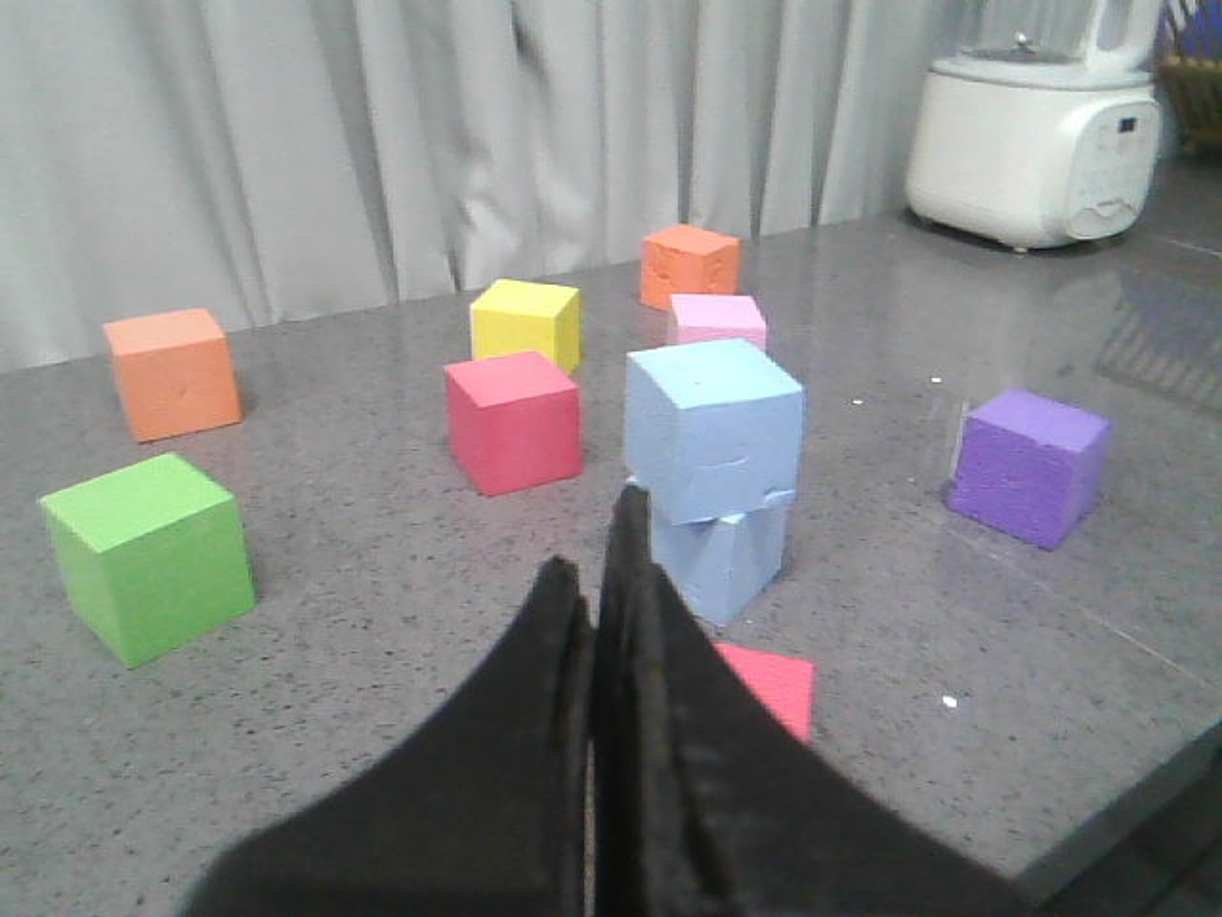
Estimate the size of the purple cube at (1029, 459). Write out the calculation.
Actual span ≈ 8.0 cm
Endpoints: (1007, 532), (1049, 399)
Span in pixels = √((1049 − 1007)² + (532 − 399)²) = 139 px
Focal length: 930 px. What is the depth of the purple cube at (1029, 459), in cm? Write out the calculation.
Depth = focal length × actual span ÷ span in pixels = 930 × 8.0 ÷ 139 = 53.5 cm
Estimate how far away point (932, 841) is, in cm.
6.5
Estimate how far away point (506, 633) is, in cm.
10.0
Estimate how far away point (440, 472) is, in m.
0.562
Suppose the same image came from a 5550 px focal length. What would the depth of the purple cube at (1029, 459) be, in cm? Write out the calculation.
Depth = focal length × actual span ÷ span in pixels = 5550 × 8.0 ÷ 139 = 319.4 cm
